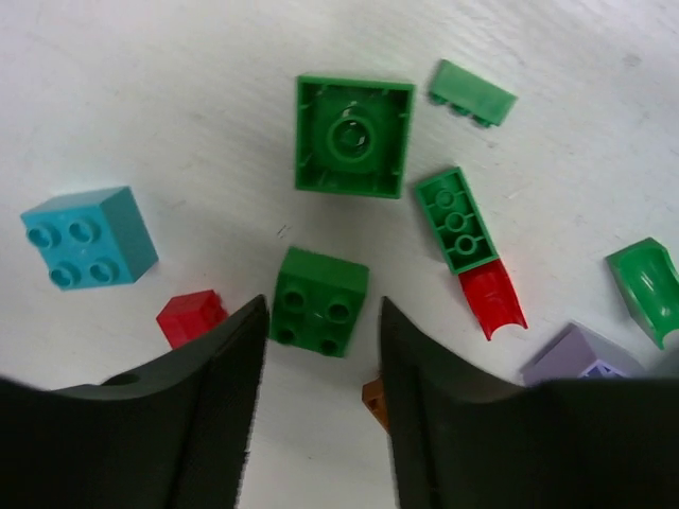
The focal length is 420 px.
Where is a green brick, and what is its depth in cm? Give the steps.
Position in the image: (352, 121)
Edge pixels: (347, 193), (356, 79)
Span in pixels = sqrt((356 - 347)^2 + (193 - 79)^2) = 114 px
True span: about 3.1 cm
Distance = focal length * true span / span in pixels = 420 * 3.1 / 114 = 11.4 cm
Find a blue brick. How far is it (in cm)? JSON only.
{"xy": [90, 238], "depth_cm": 13.9}
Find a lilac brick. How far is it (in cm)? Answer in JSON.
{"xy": [578, 354], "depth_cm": 15.1}
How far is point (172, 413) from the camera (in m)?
0.067
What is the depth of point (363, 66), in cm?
12.7
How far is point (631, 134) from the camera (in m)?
0.129
